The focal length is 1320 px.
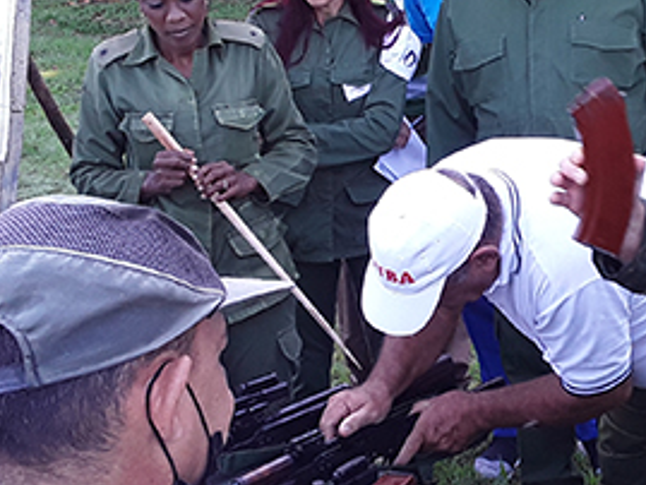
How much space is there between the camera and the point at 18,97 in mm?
4116

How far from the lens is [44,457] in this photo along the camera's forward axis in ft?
4.31

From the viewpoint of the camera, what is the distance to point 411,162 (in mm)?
4876

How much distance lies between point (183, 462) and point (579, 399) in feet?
6.25

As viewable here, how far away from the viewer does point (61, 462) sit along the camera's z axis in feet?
4.31

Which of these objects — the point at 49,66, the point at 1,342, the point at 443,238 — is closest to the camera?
the point at 1,342

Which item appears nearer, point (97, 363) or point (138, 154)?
point (97, 363)

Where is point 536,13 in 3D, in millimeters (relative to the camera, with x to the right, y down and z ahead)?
(679, -726, 4173)

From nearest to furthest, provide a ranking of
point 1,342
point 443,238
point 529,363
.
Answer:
point 1,342
point 443,238
point 529,363

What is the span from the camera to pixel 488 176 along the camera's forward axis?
10.4 feet

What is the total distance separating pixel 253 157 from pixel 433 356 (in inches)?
52.5

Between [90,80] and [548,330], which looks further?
[90,80]

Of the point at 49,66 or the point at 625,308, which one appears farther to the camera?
the point at 49,66

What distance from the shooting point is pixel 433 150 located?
14.8ft

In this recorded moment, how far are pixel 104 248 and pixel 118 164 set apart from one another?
10.6 ft

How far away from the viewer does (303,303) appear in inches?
179

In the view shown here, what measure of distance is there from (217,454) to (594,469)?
3429 mm

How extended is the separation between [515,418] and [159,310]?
2.09 meters

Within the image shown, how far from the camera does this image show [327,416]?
10.5 ft

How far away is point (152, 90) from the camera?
4443 mm

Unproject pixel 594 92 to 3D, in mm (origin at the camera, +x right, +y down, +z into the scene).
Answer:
(487, -270, 2350)

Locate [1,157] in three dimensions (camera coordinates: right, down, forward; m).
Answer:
(-0.96, -0.25, 4.10)

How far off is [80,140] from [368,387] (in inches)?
66.6
